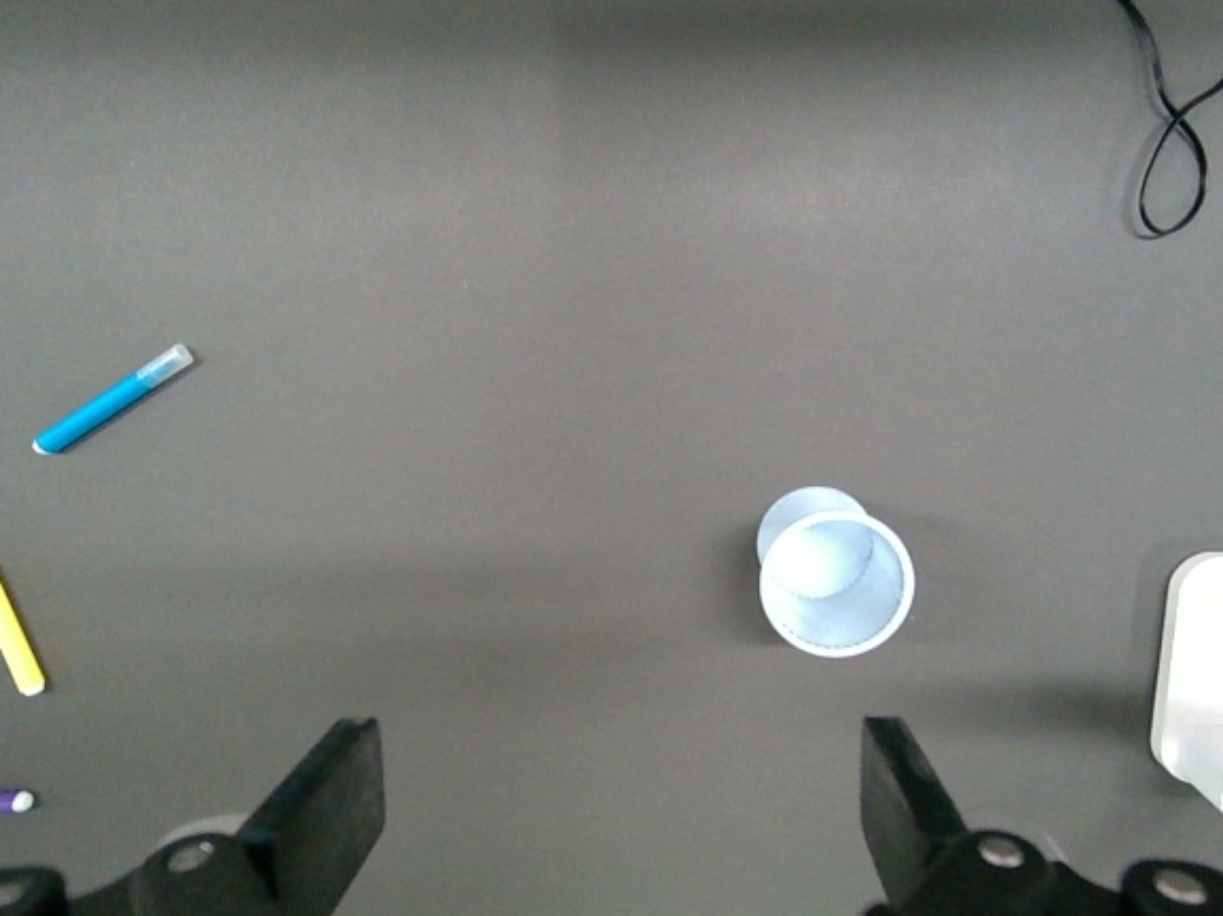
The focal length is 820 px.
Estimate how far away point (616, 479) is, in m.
0.575
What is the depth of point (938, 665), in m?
0.592
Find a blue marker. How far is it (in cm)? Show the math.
Pixel: (176, 358)
Edges: (38, 451), (187, 352)
Size in the image = sqrt((187 - 38)^2 + (451 - 352)^2) = 179 px
Physical size: about 13.0 cm
Depth = focal length * physical size / size in the image = 820 * 13.0 / 179 = 59.6 cm
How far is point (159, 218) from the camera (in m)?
0.553
